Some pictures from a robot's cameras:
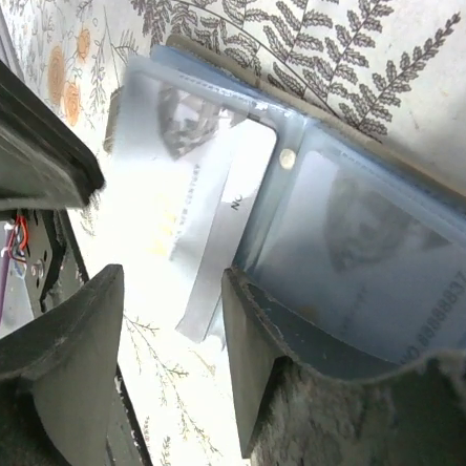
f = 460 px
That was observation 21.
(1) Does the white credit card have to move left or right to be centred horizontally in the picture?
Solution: left
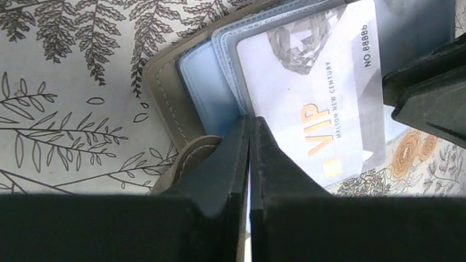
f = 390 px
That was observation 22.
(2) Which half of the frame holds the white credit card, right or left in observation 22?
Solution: right
